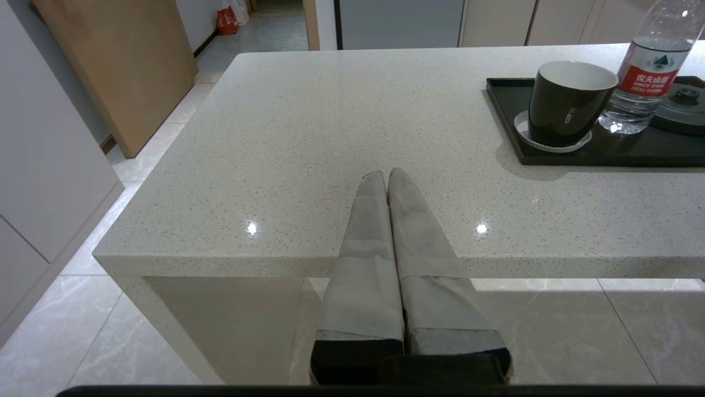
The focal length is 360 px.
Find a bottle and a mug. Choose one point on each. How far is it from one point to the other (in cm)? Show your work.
Bottle: at (667, 35), depth ≈ 43.5 cm
Mug: at (574, 86), depth ≈ 44.7 cm
Difference across the image ≈ 12.2 cm
Depth difference = 44.7 - 43.5 = 1.2 cm
Straight-line distance = sqrt(difference across the image^2 + depth difference^2) = sqrt(12.2^2 + 1.2^2) = 12.3 cm
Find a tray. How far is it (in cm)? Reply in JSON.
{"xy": [657, 148], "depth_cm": 49.3}
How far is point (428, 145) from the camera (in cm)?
52.3
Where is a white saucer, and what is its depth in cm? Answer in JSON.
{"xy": [527, 137], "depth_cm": 50.3}
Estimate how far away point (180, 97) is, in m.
2.441
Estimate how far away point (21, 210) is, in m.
1.146
